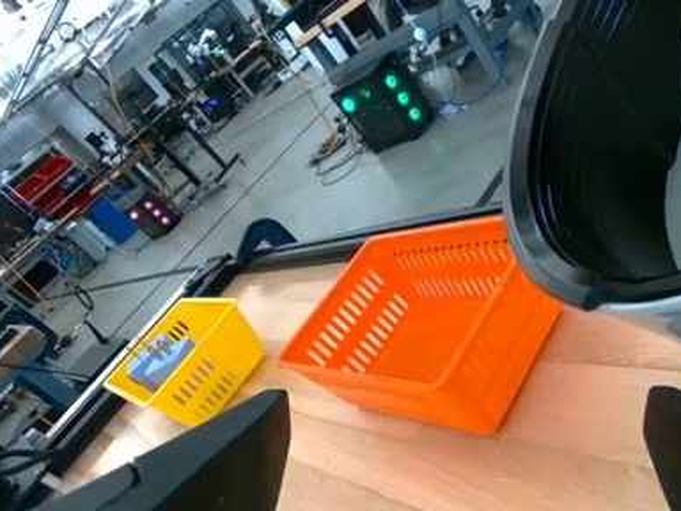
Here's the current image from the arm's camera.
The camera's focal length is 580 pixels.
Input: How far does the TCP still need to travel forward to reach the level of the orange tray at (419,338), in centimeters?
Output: About 25.1 cm, forward only.
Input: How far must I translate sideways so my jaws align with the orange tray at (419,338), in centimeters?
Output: Just about 1.2 cm to the left.
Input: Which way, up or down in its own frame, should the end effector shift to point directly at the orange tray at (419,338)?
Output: Shift down.
